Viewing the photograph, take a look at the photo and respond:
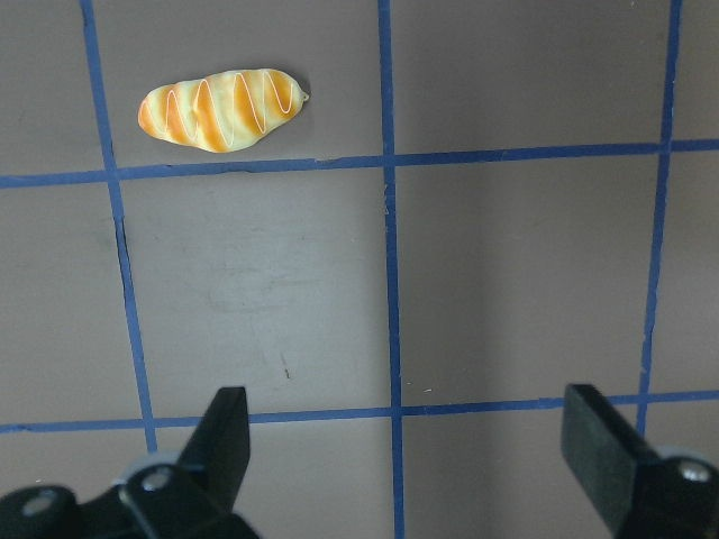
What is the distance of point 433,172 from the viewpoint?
457 millimetres

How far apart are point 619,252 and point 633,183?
62mm

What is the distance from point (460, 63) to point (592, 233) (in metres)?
0.190

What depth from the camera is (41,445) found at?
0.516 meters

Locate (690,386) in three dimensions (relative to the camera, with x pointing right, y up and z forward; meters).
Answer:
(0.314, -0.116, 0.511)

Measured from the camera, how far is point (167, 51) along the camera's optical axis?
43.1cm

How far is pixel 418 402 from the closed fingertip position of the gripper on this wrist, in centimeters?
36.5

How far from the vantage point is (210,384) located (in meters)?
0.503

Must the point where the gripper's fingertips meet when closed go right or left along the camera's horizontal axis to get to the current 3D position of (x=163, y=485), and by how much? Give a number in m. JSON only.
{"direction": "left", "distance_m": 0.049}

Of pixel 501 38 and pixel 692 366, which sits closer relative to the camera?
pixel 501 38

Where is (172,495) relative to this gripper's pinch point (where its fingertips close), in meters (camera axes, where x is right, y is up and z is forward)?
(-0.046, -0.002, -0.066)

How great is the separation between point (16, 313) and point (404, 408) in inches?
14.70

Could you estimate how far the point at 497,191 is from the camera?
46.2 centimetres

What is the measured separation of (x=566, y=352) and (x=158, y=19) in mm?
462

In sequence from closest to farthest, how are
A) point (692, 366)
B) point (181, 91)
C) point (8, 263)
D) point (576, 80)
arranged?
point (181, 91)
point (576, 80)
point (8, 263)
point (692, 366)

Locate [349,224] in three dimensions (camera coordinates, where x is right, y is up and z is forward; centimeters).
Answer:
(-1.7, 3.9, 46.7)

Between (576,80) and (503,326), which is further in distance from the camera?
(503,326)

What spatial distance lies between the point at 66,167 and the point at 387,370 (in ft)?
1.105

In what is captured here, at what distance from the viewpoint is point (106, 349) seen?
1.618ft

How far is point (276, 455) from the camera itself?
522mm

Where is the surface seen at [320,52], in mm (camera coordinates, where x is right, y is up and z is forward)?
(-40, 178, 433)

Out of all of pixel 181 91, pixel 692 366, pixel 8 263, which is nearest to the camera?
pixel 181 91

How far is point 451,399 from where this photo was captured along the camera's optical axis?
0.510 metres

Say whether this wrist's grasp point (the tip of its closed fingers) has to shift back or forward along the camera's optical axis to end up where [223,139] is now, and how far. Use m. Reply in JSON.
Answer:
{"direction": "forward", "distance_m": 0.258}

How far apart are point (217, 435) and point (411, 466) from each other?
0.448 m

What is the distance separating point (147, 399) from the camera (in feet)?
1.660

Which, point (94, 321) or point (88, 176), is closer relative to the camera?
point (88, 176)
